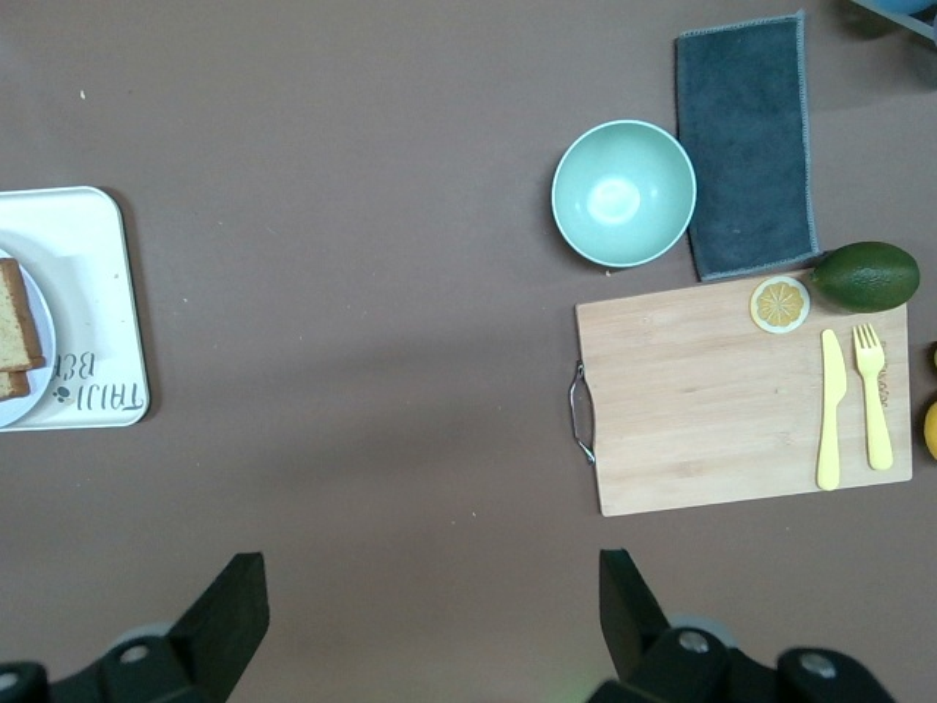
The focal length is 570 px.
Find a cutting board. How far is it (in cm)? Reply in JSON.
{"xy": [707, 402], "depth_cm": 59.2}
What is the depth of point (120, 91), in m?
0.583
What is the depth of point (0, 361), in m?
0.605
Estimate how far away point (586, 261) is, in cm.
58.5
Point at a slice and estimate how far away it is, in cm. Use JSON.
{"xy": [21, 352], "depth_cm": 60.4}
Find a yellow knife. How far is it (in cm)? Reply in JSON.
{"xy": [835, 366], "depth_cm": 57.8}
